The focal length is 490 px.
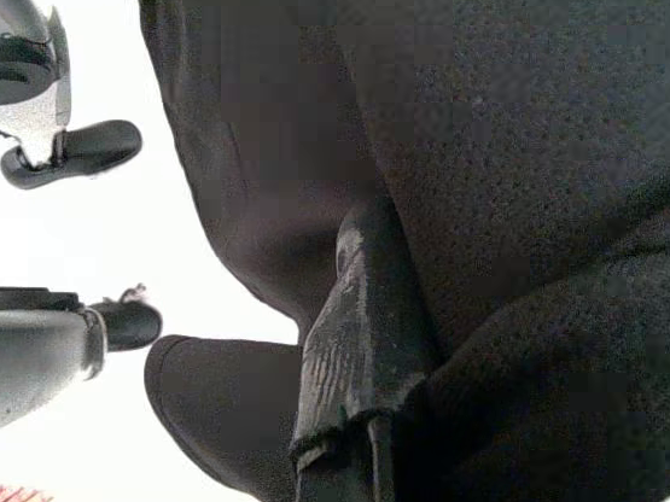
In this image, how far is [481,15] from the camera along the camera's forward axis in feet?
0.230

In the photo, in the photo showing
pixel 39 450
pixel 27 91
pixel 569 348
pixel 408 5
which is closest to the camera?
pixel 569 348

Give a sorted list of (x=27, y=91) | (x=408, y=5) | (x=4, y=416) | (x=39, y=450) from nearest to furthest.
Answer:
1. (x=408, y=5)
2. (x=4, y=416)
3. (x=27, y=91)
4. (x=39, y=450)

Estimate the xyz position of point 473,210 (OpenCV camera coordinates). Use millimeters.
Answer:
(19, -6, 66)

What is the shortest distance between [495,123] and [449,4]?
22 mm

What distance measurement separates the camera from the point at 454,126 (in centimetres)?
6.9

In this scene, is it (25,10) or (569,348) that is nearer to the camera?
(569,348)

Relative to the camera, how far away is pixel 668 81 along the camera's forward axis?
0.062 meters

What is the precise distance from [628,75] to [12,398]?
34.7 cm

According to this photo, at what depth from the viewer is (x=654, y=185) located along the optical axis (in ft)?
0.191

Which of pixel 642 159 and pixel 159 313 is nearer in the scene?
pixel 642 159

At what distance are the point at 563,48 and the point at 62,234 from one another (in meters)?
0.735

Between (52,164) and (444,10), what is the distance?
2.222ft

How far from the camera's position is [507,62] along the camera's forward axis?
6.7 centimetres

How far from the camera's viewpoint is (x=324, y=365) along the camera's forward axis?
2.35 inches

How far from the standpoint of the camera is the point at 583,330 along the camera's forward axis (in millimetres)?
53

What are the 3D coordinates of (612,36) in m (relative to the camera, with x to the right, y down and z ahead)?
(0.038, -0.029, 0.065)

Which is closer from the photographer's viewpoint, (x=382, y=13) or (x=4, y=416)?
(x=382, y=13)

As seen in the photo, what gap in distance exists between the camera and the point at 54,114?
0.471 m

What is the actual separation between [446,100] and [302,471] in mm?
53

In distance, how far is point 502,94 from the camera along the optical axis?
0.218 ft

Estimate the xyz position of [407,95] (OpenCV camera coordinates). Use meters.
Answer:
(0.011, -0.024, 0.074)
